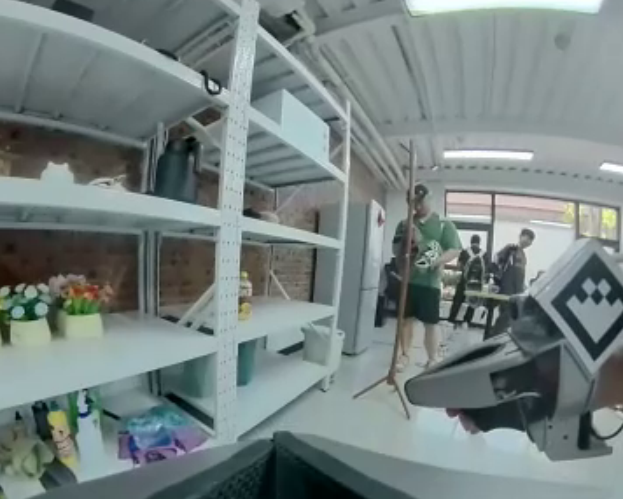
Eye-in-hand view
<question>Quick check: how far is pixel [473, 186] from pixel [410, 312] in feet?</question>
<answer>12.6</answer>
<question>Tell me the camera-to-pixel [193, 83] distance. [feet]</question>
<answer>2.4</answer>
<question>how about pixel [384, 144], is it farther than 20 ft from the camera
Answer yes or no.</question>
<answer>No.</answer>
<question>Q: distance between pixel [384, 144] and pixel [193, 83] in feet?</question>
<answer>10.3</answer>
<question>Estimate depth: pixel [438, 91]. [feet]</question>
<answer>9.2</answer>
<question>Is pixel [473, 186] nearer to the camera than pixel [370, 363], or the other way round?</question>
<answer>pixel [370, 363]</answer>
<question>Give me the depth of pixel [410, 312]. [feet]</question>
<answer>7.5</answer>
